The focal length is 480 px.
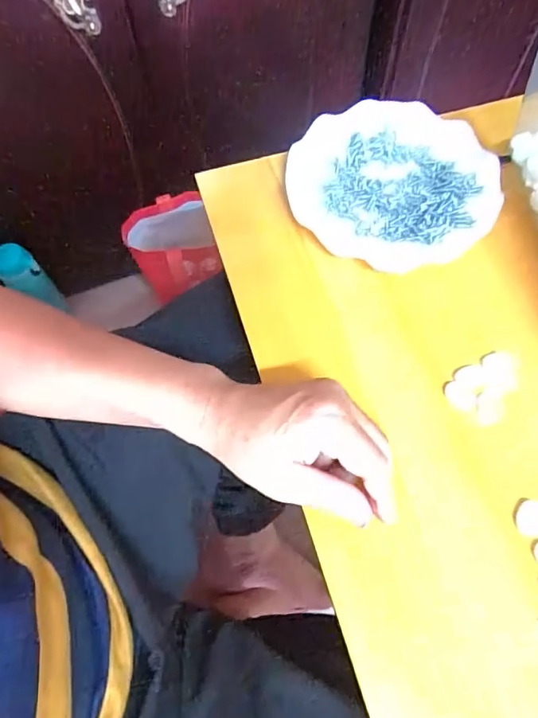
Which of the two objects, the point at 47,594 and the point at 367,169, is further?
the point at 367,169

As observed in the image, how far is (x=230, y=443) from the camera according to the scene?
29.7 centimetres

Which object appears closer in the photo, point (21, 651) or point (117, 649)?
point (21, 651)

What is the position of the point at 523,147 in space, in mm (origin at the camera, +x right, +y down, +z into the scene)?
(230, -191, 434)

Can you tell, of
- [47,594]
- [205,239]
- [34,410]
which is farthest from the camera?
[205,239]

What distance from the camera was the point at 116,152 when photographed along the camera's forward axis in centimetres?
76.9

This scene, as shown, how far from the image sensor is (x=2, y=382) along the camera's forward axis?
0.328m

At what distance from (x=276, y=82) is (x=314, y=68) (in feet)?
0.213

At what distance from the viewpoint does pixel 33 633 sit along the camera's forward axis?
0.936ft

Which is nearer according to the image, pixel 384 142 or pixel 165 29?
pixel 384 142

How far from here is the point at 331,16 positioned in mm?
698

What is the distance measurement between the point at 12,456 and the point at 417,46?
809 millimetres

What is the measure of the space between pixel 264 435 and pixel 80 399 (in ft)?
0.445

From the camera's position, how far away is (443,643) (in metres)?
0.306

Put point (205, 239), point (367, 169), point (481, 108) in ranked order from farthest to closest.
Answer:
point (205, 239) > point (481, 108) > point (367, 169)

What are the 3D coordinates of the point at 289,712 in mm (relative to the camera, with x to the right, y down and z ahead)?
(15, 253, 344)

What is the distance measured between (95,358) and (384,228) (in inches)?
10.40

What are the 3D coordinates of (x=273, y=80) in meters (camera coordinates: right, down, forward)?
(0.007, -0.457, 0.789)

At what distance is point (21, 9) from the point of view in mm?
551

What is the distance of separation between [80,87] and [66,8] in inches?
4.91

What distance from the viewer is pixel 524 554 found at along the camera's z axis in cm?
31.7

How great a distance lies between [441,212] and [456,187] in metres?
0.034

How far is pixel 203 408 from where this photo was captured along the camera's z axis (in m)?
0.309
